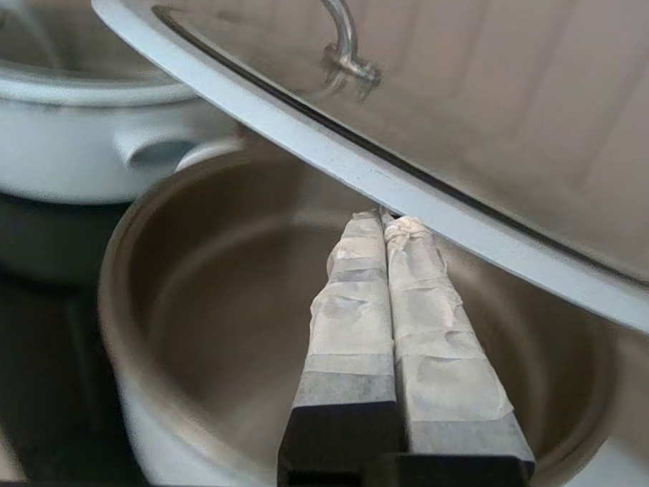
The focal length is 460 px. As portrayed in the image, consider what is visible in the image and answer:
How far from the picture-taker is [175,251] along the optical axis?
0.353 meters

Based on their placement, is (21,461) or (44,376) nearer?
(21,461)

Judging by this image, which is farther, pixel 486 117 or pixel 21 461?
pixel 486 117

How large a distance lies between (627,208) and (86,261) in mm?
479

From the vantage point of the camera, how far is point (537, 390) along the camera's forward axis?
0.329 meters

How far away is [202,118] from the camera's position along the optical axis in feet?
1.583

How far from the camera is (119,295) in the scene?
0.835 ft

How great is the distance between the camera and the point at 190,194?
356 millimetres

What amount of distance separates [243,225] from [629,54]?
34.9cm

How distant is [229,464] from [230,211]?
0.247m

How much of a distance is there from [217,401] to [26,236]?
259mm

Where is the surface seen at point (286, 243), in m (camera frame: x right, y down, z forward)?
(-0.035, 0.000, 0.435)

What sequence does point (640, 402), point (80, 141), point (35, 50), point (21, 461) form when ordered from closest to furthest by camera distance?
1. point (21, 461)
2. point (640, 402)
3. point (80, 141)
4. point (35, 50)

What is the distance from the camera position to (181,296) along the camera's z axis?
1.161ft

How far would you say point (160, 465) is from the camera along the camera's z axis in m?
0.231

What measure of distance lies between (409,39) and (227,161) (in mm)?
255

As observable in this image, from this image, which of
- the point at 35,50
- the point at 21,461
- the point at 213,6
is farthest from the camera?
the point at 213,6

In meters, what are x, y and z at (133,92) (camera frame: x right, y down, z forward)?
(-0.172, -0.136, 0.425)

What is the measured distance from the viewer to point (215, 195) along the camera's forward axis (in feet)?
1.246

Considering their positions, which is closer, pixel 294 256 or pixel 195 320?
pixel 195 320

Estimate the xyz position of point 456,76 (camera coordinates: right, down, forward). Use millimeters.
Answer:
(136, -171, 467)

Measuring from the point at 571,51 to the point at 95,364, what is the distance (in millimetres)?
455

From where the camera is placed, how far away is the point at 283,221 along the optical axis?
44.1 cm
